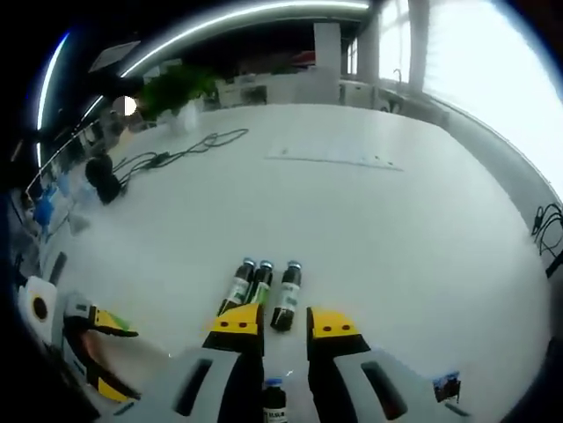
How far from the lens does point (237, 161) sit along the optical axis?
0.370m

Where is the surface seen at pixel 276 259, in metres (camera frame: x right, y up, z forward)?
(-0.015, -0.049, 0.198)

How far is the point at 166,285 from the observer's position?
17.3 cm

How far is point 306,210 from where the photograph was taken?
0.822ft

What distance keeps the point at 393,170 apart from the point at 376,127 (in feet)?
0.971

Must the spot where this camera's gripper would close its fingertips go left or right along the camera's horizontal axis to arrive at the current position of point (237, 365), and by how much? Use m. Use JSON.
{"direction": "left", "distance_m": 0.031}

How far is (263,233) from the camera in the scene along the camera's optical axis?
225 millimetres

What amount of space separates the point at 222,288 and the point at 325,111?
0.727m

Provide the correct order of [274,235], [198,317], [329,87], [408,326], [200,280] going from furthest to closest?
[329,87]
[274,235]
[200,280]
[198,317]
[408,326]

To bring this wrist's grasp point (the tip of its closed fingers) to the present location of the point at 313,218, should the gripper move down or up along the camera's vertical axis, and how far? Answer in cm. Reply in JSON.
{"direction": "up", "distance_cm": 5.0}

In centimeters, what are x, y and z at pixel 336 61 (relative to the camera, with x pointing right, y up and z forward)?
(81.2, 268.7, 234.7)

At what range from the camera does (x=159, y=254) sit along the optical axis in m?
0.205

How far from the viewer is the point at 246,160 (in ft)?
1.205

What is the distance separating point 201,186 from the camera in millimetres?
313

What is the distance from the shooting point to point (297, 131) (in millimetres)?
477

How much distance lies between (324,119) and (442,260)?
1.826 feet

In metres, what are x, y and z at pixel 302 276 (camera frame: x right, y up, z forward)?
(0.012, -0.063, 0.181)

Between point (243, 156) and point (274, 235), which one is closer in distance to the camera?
point (274, 235)

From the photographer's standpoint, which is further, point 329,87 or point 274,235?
point 329,87

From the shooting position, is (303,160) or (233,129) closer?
(303,160)

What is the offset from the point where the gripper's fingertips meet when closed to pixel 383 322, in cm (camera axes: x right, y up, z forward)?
(7.6, -4.6, 0.9)

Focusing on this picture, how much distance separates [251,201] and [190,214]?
100mm

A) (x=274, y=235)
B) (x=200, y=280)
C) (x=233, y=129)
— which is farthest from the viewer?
(x=233, y=129)

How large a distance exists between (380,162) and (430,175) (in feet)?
0.396

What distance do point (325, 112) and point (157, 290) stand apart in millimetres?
758

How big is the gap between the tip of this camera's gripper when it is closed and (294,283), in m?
0.034

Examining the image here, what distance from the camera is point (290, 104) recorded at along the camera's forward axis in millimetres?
797
